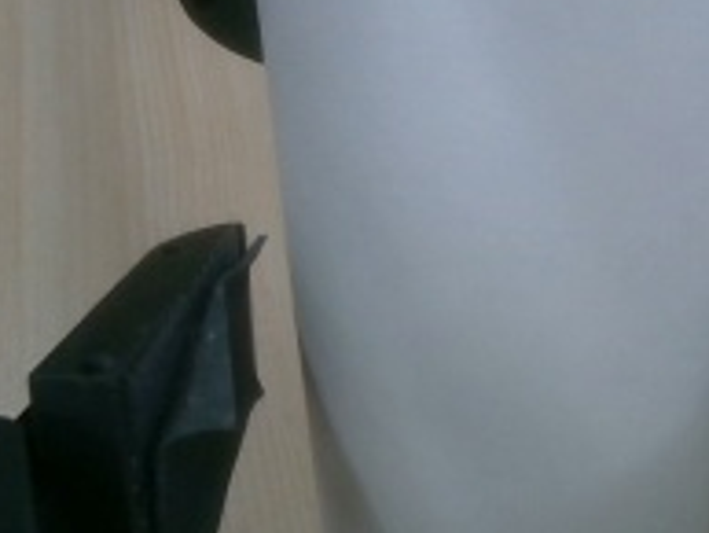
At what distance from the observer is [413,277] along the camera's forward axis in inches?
2.87

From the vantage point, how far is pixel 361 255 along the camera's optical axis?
7.5 cm

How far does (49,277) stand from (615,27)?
0.16 m

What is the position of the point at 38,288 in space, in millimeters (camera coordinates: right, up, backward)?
(-71, -5, -190)

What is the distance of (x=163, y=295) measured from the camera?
8.2 cm

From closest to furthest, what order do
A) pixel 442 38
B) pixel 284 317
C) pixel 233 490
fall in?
pixel 442 38
pixel 233 490
pixel 284 317

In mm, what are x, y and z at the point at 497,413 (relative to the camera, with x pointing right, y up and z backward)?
(13, -14, -74)

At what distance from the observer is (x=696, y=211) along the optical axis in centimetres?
7.0

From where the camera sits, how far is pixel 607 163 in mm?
67

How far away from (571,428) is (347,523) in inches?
0.88

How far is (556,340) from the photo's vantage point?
71 millimetres

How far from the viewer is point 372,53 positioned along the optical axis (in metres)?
0.07

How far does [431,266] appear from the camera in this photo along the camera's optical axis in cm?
7.2

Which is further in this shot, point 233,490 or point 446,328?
point 233,490

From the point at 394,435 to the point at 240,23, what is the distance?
0.168 feet

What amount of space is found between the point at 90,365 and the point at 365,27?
0.04m

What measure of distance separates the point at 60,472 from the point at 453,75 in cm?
4.7

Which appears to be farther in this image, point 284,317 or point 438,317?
point 284,317

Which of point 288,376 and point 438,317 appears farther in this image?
point 288,376

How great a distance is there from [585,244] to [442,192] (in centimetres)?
1.3

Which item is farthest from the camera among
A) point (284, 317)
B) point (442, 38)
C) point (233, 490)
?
point (284, 317)

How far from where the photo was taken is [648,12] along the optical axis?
0.208ft

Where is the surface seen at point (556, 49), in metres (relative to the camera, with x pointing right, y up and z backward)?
(0.017, 0.018, -0.064)
